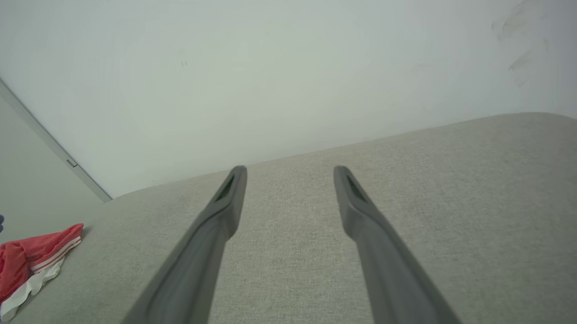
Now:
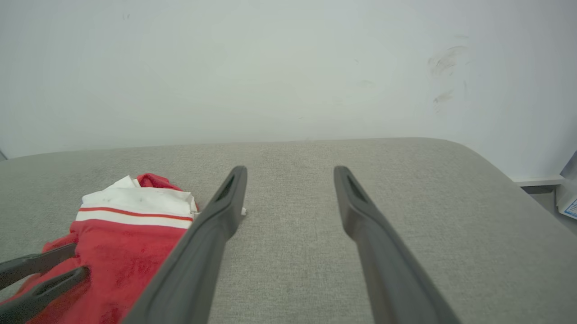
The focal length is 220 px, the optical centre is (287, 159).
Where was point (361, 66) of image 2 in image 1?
[412, 51]
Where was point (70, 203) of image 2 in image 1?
[166, 229]
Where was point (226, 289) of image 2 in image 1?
[313, 301]
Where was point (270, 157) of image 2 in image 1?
[331, 164]
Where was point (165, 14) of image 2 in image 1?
[215, 53]
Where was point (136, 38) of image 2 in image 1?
[195, 79]
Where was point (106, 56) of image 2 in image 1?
[174, 99]
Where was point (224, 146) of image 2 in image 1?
[285, 160]
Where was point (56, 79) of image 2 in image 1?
[139, 127]
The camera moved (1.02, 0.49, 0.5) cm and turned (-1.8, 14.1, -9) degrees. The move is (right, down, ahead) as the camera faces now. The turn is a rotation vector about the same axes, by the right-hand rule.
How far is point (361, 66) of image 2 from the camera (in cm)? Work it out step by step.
Same point in image 1: (412, 51)
Lens distortion: small
With the camera's turn undone = (412, 51) rotated by (1.8, -14.1, 9) degrees = (363, 69)
Shift in y = 69 - 66 = 3 px, too small to triangulate
Depth: about 52.5 cm
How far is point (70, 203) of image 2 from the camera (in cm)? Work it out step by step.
Same point in image 1: (166, 229)
Lens distortion: too large to triangulate
Depth: about 31.6 cm
